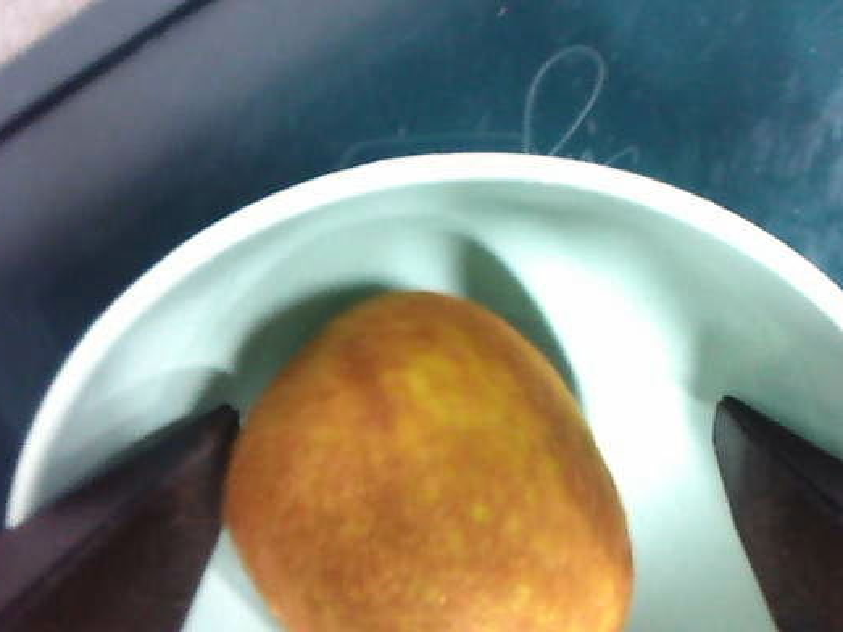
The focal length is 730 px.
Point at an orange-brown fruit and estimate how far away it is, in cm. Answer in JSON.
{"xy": [429, 471], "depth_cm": 10.3}
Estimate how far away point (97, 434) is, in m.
0.101
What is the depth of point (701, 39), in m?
0.152
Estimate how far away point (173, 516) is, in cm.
10.0
